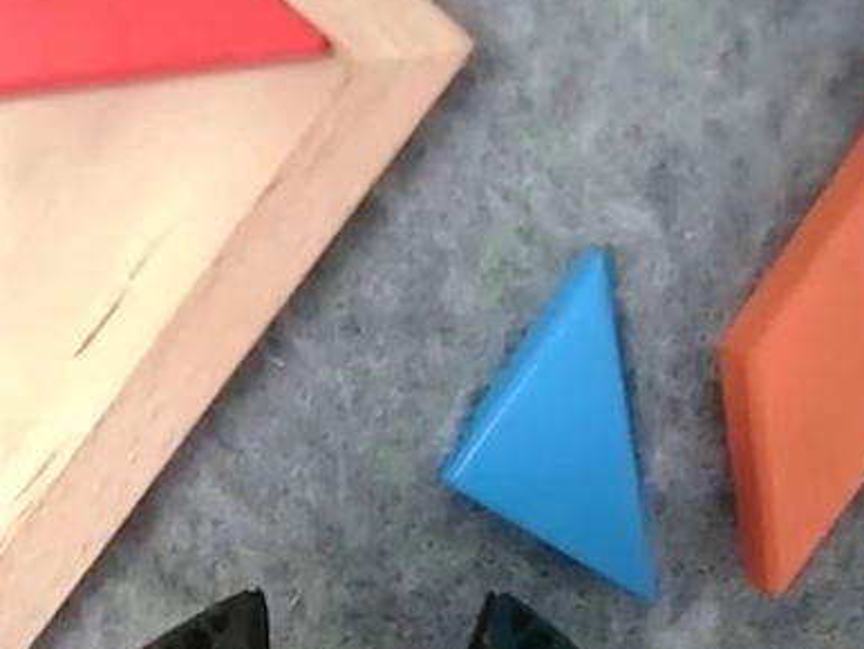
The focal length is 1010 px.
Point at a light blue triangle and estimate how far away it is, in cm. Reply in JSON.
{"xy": [558, 435], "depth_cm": 12.8}
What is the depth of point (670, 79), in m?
0.126
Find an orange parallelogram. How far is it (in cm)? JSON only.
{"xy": [860, 301], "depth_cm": 12.5}
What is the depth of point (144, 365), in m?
0.123
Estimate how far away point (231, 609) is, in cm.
11.8
